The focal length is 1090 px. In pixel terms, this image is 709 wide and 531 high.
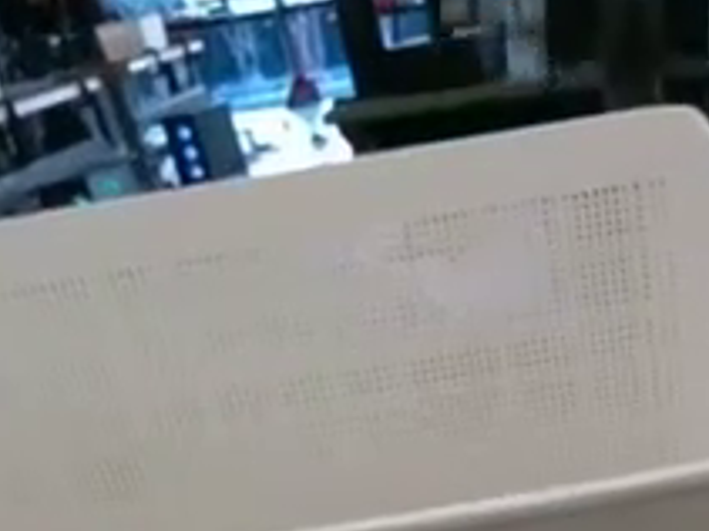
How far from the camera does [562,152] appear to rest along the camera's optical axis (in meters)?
0.399

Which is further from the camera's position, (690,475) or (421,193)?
(421,193)

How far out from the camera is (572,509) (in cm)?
12.9

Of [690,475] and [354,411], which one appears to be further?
[354,411]

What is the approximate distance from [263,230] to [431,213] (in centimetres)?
6.2

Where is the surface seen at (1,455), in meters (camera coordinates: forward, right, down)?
(0.463, -0.133, 0.075)

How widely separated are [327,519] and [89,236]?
0.457 ft

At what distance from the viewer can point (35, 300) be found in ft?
1.470

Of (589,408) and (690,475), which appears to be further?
(589,408)

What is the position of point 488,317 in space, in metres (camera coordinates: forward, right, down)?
(0.415, 0.051, 0.020)

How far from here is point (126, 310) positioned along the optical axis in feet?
1.453

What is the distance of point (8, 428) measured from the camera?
46.0 centimetres

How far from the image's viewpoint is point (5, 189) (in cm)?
417.3

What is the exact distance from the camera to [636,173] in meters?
0.393

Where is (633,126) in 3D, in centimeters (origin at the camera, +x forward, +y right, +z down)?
(39.0, 10.0, -5.1)

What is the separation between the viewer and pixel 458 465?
0.432 meters

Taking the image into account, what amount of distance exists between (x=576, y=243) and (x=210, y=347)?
0.145 meters

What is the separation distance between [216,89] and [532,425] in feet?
14.709

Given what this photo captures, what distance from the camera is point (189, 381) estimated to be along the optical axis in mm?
444

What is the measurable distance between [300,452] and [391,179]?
0.375 ft

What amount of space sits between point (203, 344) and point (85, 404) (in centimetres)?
5.3
